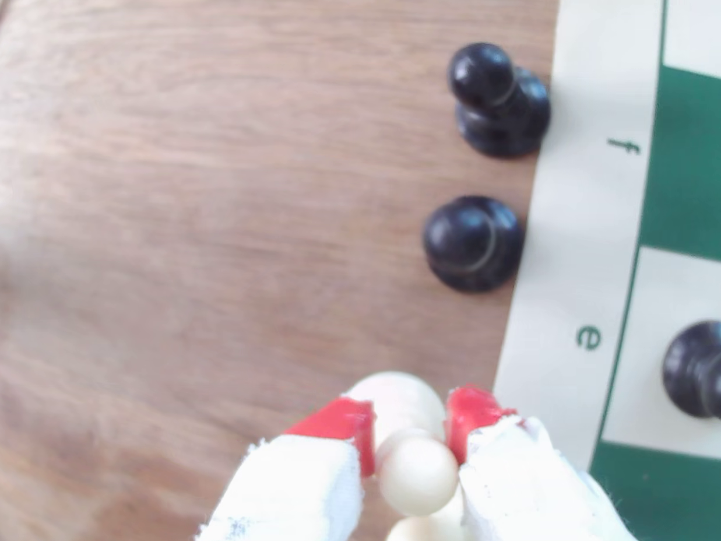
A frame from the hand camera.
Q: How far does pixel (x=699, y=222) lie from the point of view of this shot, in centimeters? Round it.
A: Around 13 cm
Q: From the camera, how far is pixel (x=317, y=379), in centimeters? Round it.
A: Around 15 cm
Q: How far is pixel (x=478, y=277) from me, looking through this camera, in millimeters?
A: Around 131 mm
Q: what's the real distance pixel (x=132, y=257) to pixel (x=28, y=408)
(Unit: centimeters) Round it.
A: Around 5 cm
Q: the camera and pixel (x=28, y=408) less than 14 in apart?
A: Yes
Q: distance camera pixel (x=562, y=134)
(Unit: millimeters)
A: Around 133 mm
